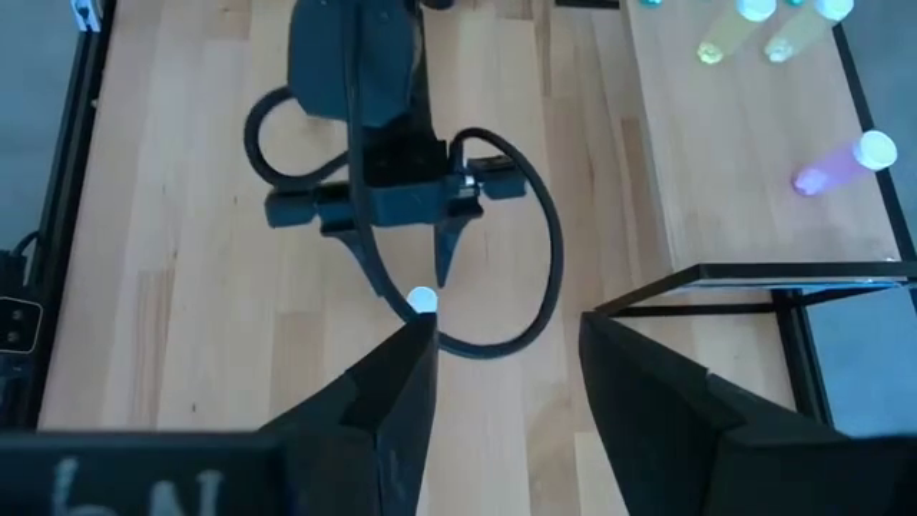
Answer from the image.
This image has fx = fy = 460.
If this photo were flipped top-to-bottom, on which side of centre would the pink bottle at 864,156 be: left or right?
right

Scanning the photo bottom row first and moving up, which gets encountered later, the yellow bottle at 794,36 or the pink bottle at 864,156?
the yellow bottle

